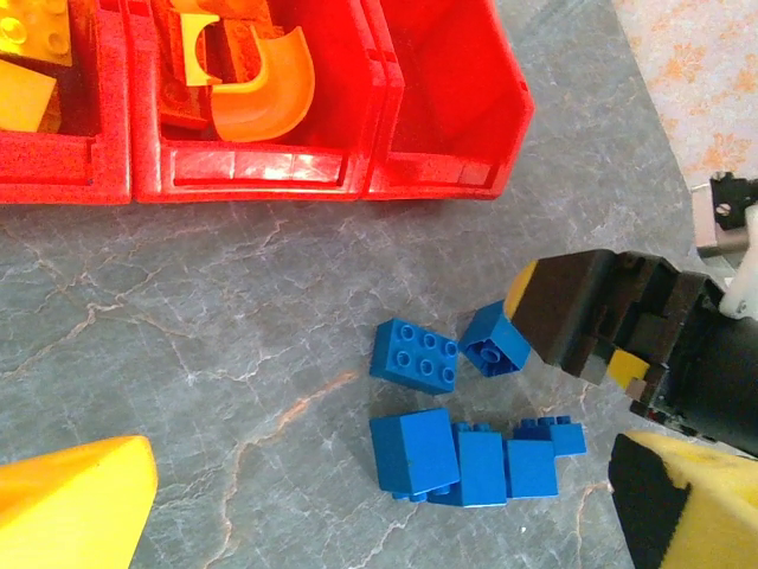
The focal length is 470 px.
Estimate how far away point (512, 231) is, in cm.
38.0
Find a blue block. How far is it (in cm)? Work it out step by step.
Position in the image: (417, 358)
Opposite edges: (374, 344), (454, 369)
Size in the image = √((454 − 374)² + (369 − 344)²) = 84 px
Physical size ≈ 5.0 cm
Depth = focal length × physical size / size in the image = 470 × 5.0 / 84 = 28.0 cm
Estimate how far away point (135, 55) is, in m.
0.176
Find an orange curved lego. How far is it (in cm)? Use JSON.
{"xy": [258, 109], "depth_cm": 24.9}
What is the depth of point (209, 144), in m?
0.213
